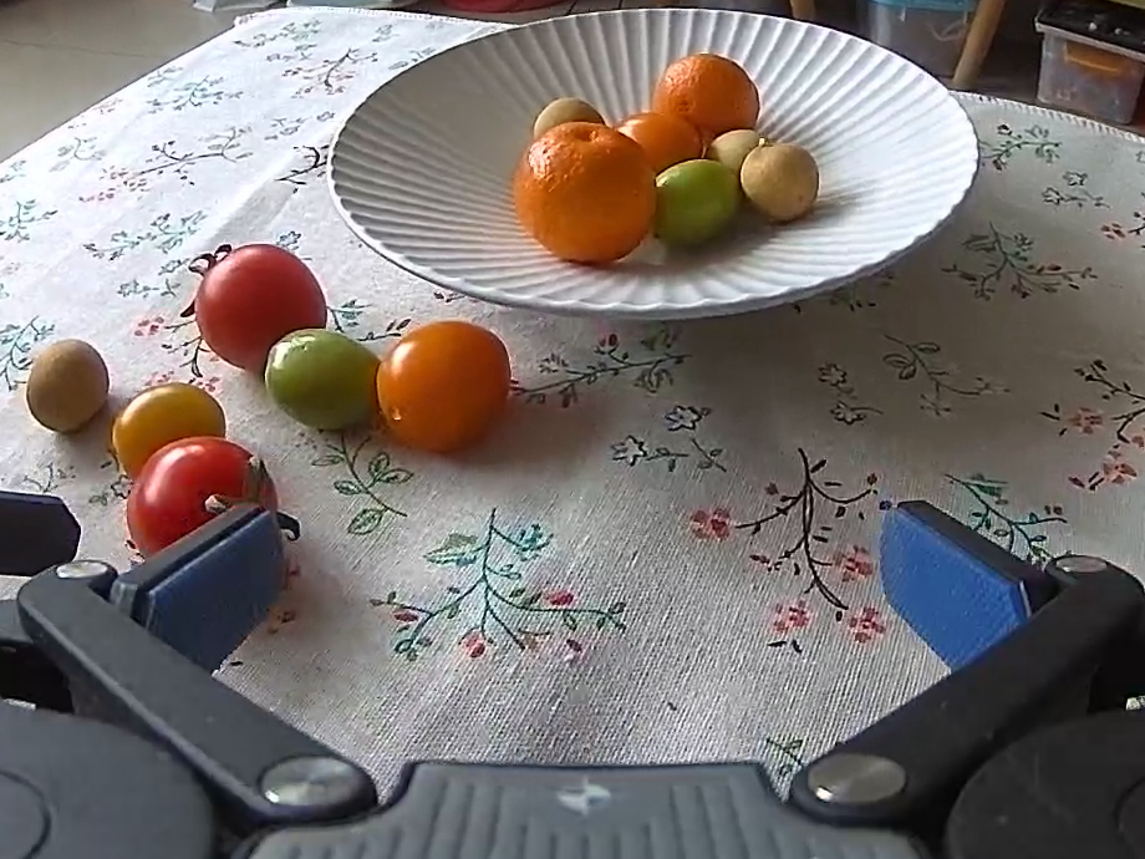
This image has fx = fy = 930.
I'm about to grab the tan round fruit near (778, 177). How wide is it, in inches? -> 0.9 in.
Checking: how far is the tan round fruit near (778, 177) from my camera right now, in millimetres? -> 278 mm.
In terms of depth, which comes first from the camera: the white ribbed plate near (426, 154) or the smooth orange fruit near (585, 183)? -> The smooth orange fruit.
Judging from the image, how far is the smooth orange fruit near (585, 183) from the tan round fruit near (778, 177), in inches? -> 2.4 in.
